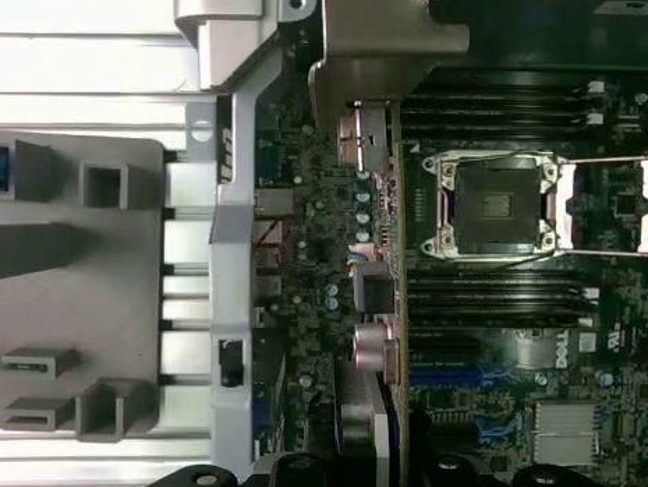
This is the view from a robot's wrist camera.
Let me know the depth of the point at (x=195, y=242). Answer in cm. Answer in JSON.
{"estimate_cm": 39.1}
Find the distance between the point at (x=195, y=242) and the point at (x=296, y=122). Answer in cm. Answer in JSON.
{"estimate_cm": 11.0}
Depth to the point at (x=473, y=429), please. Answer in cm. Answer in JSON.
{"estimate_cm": 37.7}
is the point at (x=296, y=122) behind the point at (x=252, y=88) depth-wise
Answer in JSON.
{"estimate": true}
